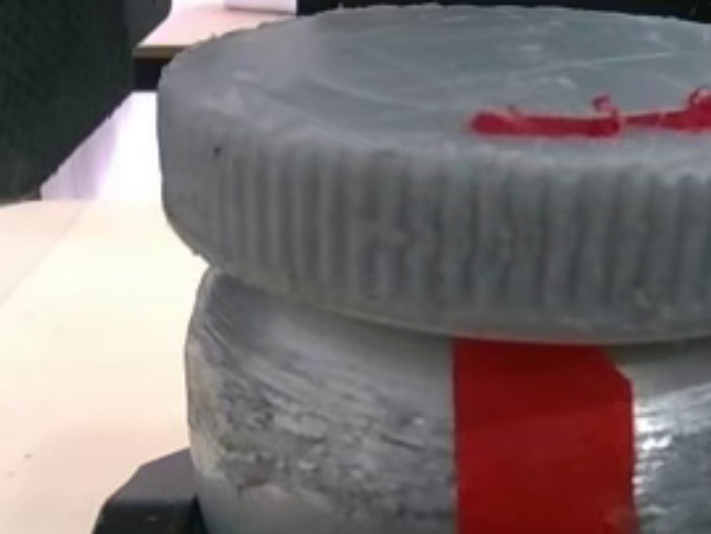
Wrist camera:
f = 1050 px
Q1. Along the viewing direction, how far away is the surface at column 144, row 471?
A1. Approx. 8 centimeters.

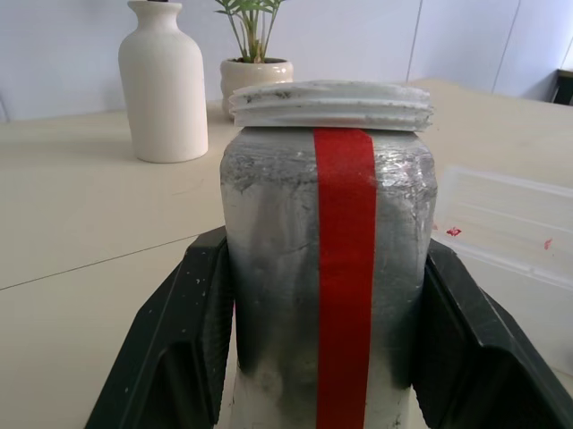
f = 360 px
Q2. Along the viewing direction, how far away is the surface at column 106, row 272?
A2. Approx. 21 centimeters.

